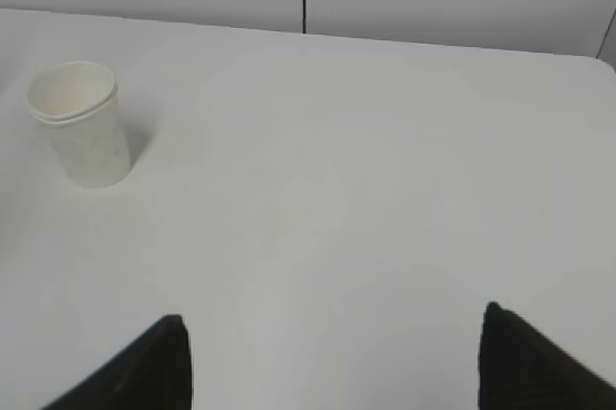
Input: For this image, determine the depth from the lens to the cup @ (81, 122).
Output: 43.3 centimetres
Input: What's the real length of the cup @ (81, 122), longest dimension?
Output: 10.5 centimetres
